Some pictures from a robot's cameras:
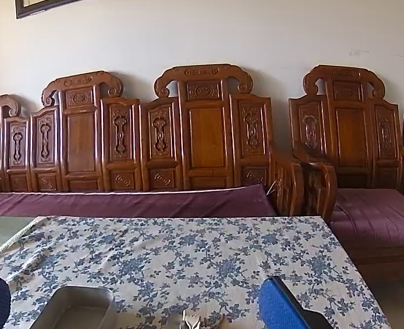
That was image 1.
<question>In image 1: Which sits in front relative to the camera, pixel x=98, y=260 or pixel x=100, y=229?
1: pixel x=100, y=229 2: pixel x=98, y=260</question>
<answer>2</answer>
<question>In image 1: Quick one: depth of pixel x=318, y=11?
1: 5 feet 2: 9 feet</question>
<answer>1</answer>
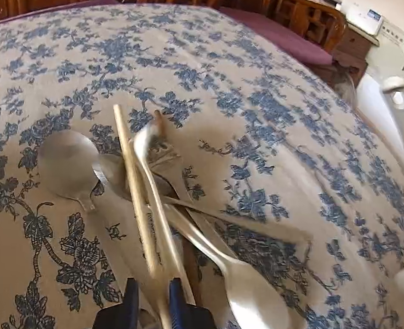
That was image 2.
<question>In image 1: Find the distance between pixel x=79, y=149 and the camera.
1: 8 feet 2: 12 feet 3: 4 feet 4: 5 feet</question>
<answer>4</answer>
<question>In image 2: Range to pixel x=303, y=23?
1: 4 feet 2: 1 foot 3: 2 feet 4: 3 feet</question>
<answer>1</answer>
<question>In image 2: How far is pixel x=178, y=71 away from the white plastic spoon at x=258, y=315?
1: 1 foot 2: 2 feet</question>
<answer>1</answer>
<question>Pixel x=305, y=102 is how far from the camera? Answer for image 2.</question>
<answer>1 foot</answer>
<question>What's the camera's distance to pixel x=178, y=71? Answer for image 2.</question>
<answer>1 foot</answer>
